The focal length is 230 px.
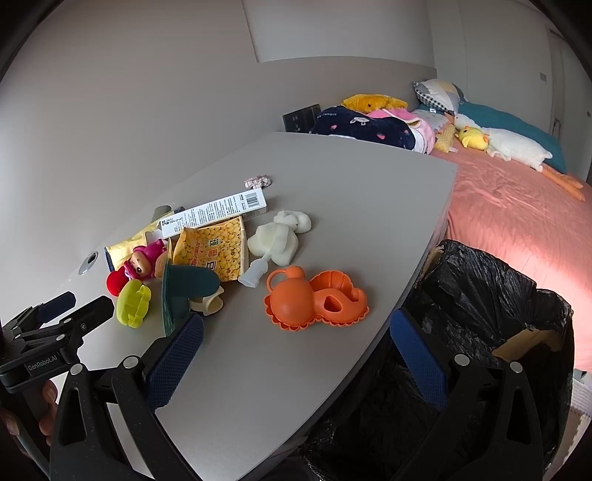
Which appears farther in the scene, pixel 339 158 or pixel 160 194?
pixel 160 194

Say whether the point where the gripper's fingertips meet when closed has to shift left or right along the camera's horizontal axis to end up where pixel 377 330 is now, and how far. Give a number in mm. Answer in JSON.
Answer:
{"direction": "right", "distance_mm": 61}

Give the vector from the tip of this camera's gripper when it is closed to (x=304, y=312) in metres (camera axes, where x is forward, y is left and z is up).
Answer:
(0.030, -0.004, -0.009)

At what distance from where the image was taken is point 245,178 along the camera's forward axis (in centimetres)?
38.6

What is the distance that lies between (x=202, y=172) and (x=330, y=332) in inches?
17.82

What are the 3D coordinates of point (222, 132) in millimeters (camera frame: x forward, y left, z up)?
(476, 181, 283)

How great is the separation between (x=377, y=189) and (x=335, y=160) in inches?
4.74

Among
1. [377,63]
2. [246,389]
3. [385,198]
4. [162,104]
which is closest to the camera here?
[246,389]

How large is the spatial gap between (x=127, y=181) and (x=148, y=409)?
480 millimetres

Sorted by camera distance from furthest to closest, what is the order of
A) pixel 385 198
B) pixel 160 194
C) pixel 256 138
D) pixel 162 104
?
1. pixel 256 138
2. pixel 160 194
3. pixel 162 104
4. pixel 385 198

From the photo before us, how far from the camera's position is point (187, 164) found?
45.1 cm

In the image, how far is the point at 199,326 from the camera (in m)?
0.101

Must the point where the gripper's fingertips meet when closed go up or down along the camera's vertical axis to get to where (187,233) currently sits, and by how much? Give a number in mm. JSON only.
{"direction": "up", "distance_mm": 53}

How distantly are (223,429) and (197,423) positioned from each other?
0.90 inches

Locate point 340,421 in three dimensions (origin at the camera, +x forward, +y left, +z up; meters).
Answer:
(0.171, -0.042, -0.168)

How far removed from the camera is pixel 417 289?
0.293 m

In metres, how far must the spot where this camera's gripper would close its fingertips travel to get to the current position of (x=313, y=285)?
0.052

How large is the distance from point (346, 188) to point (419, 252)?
0.141 metres

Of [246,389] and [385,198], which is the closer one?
[246,389]

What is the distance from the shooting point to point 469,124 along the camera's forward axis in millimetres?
976

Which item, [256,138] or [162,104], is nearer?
[162,104]

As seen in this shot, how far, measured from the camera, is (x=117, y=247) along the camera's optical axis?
255 mm

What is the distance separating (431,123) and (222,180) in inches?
49.63

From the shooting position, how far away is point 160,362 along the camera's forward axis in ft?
0.211

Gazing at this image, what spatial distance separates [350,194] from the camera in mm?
291

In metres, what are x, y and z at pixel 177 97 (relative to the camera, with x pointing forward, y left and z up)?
(0.355, 0.255, 0.324)

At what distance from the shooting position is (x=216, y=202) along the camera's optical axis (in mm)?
263
